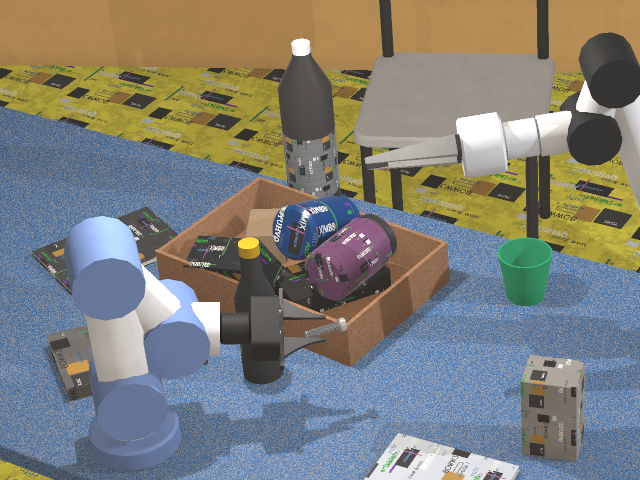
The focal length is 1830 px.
Query: So how far away from us is pixel column 555, row 410 in this picture? [centimeters]
Result: 246 centimeters
Query: So how far away from us is the jar near column 350, row 256 in this picture? [centimeters]
Result: 276 centimeters
Query: So how far away from us is the bottle near column 308, row 125 in this picture? [centimeters]
Result: 296 centimeters
Query: So how far away from us is pixel column 125, row 433 in this picture? [centimeters]
Result: 253 centimeters
Query: So how far away from us is the bolt near column 335, row 325 in this picture? [centimeters]
Result: 257 centimeters
Query: So how far away from us is pixel column 559, row 435 in this picture? [centimeters]
Result: 248 centimeters
